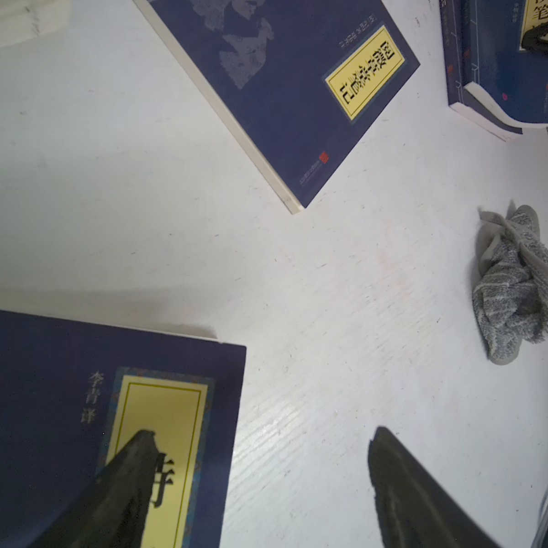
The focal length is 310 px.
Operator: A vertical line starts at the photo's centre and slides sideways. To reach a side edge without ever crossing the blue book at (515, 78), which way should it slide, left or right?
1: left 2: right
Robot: 1
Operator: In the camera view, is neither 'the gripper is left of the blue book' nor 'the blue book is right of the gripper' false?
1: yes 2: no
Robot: 1
